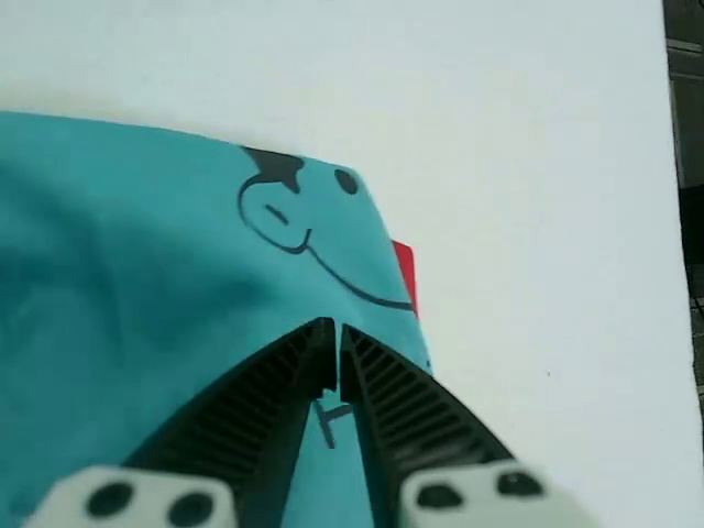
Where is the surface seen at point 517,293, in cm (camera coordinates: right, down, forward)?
(7.6, 1.4, 24.5)

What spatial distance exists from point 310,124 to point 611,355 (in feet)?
0.644

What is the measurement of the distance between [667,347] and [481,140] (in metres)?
0.161

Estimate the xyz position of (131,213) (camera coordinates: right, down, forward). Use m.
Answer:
(-0.069, -0.015, 0.148)

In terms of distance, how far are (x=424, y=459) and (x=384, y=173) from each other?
155mm

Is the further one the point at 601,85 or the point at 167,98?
the point at 601,85

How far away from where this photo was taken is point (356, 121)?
219mm

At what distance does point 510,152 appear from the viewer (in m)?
0.247

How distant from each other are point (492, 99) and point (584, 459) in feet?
0.621

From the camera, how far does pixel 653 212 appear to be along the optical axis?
28.1cm

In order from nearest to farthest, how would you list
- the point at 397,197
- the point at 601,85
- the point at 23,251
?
the point at 23,251
the point at 397,197
the point at 601,85

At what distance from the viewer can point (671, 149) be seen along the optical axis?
0.288m

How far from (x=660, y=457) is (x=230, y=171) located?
10.82 inches

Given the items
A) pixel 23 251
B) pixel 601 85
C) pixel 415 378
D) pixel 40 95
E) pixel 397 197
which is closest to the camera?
pixel 415 378

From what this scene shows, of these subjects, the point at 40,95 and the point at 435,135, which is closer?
the point at 40,95

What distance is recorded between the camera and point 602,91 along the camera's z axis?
0.270 metres

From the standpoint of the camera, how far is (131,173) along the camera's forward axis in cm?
15.0

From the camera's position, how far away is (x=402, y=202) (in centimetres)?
22.5

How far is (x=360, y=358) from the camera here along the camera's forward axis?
0.120 m

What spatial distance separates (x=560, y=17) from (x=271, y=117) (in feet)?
0.551

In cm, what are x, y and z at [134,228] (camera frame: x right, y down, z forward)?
(-6.8, -1.1, 14.9)

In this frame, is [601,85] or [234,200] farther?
[601,85]

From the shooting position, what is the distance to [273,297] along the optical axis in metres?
0.164
